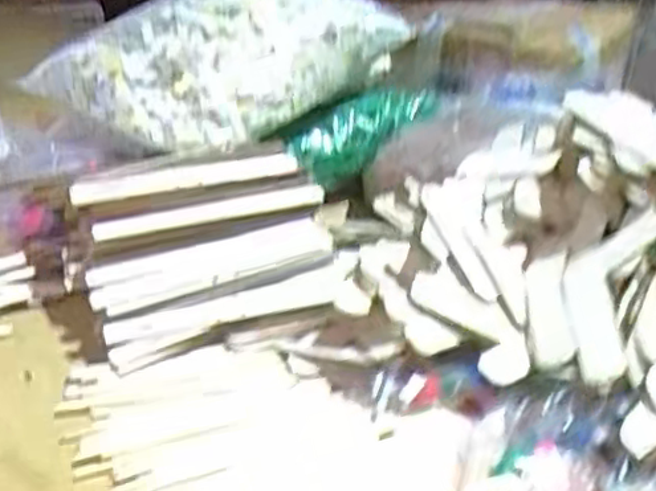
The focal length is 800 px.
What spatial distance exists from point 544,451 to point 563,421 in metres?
0.041

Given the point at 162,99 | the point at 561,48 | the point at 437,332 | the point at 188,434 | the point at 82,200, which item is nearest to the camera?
the point at 188,434

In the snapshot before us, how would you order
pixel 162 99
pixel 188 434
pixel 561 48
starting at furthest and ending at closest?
pixel 561 48
pixel 162 99
pixel 188 434

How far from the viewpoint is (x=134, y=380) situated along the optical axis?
56.6 cm

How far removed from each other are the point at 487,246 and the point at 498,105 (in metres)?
0.423

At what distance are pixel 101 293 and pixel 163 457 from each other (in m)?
0.158

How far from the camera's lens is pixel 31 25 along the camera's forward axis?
8.250ft

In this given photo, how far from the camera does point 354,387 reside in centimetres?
57.1

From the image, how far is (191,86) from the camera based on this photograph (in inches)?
31.32

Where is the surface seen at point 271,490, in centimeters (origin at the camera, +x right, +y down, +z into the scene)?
(-3.3, 14.5, 46.4)

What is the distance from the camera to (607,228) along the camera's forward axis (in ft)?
2.017

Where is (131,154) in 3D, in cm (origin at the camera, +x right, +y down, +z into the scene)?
(-19.1, -8.9, 77.8)

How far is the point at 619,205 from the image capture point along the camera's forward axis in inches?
23.90

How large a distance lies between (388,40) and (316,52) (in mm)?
117

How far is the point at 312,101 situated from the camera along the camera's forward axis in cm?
88.4

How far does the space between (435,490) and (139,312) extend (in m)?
0.257

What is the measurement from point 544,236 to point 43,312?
16.26 inches

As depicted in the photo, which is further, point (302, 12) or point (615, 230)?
point (302, 12)

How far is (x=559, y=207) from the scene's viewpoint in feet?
2.115

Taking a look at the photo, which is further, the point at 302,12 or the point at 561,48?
the point at 561,48

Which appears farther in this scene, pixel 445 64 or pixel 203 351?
pixel 445 64

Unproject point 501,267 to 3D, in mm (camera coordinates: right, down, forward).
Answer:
(131, 18, 635)

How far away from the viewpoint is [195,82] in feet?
2.608
